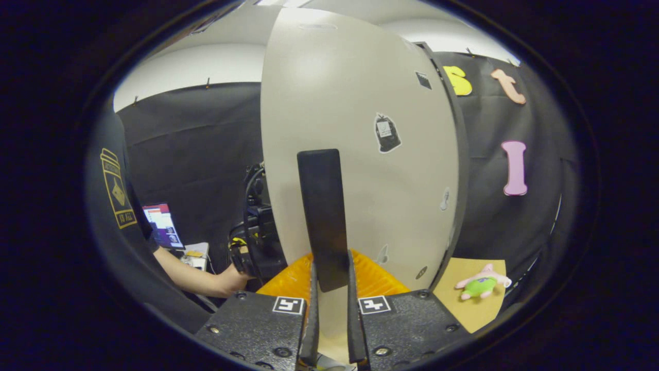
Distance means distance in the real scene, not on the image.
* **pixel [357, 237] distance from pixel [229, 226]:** 22.9 inches
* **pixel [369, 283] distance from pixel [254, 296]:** 2.7 inches
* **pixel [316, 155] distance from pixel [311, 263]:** 3.7 inches
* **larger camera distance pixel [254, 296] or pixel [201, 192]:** pixel [201, 192]
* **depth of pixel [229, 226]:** 21.2 inches
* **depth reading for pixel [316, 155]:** 4.2 inches
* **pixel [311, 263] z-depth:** 4.7 inches
